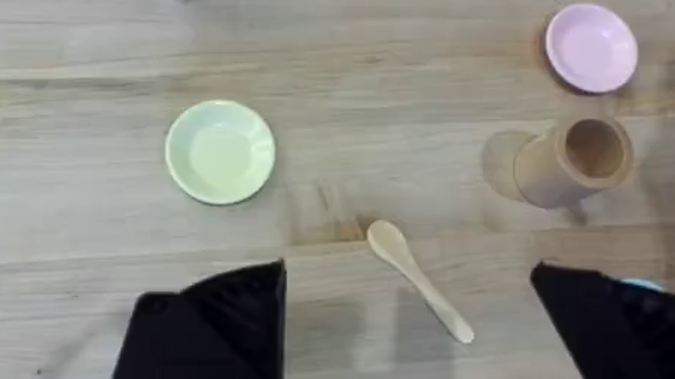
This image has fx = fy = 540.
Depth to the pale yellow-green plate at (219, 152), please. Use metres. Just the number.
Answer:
0.404
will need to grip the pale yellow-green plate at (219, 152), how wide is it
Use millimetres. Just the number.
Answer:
80
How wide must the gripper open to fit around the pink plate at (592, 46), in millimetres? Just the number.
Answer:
80
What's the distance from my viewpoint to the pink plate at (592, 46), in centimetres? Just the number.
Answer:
45.4
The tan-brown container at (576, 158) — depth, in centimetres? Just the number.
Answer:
40.7
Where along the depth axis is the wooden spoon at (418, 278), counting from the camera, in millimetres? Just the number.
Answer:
401
